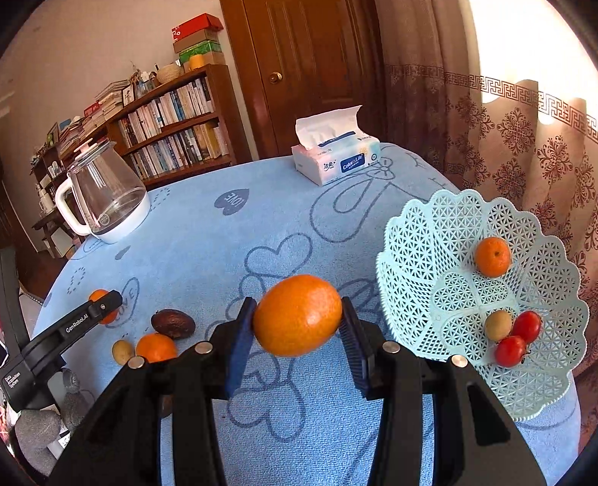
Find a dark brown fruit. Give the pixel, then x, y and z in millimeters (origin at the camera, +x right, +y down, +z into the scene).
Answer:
(173, 324), at (-111, 72, 177)

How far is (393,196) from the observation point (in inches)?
11.77

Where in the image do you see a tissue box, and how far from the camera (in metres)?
[336,159], 0.338 metres

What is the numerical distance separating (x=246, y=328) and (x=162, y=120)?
1451mm

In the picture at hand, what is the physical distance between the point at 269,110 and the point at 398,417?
55.59 inches

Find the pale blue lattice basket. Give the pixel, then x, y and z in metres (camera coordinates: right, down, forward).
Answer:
(450, 231), at (0.157, -0.012, 0.205)

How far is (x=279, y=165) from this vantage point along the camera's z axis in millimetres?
439

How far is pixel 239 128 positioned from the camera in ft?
3.880

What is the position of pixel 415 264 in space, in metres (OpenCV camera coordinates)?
(0.107, 0.019, 0.194)

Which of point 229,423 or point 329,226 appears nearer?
point 229,423

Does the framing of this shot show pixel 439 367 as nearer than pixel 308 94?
Yes

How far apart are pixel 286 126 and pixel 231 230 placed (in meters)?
1.143

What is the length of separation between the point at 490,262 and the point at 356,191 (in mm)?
207

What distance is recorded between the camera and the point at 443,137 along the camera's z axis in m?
0.761

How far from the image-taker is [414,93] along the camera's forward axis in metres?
0.703

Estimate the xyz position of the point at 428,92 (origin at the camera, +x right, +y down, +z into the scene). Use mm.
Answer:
(509, -591, 671)

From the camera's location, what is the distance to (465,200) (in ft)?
0.649

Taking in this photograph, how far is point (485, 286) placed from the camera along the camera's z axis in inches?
6.73

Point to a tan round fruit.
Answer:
(498, 325)

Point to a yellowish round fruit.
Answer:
[122,351]

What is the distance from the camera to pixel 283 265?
245mm

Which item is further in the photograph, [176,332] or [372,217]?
[372,217]
